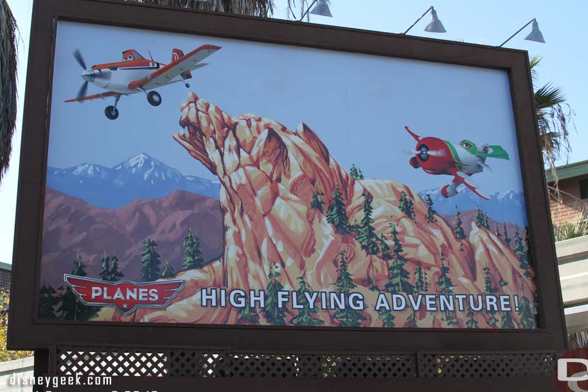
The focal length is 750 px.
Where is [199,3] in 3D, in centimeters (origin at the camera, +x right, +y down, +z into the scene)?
(-185, -377, 1468)

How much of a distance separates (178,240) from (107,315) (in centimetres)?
134

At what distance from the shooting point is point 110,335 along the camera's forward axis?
909 centimetres

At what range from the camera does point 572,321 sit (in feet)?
46.8

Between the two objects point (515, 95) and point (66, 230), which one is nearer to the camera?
point (66, 230)

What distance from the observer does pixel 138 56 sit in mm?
10589

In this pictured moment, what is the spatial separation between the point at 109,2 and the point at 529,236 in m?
7.05

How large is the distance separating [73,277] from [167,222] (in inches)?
54.5

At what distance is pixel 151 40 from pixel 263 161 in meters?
2.37

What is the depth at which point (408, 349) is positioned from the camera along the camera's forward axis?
10.1 meters

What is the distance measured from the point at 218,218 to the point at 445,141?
3792 mm

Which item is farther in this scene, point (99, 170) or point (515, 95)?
point (515, 95)

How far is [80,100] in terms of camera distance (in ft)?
33.3

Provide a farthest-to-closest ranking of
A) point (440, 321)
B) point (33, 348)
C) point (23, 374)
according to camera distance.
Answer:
point (23, 374), point (440, 321), point (33, 348)

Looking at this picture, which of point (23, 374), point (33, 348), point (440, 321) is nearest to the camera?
point (33, 348)

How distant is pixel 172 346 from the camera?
9224 mm

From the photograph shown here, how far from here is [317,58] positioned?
11.4 m

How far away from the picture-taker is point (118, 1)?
1069 cm

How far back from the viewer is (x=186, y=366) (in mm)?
9158

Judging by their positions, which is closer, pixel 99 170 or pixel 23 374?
pixel 99 170

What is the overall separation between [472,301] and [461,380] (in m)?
1.18

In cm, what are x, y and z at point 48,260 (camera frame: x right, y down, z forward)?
(-302, 80, 926)

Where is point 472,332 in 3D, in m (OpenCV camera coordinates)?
(2.45, 1.88, 10.44)
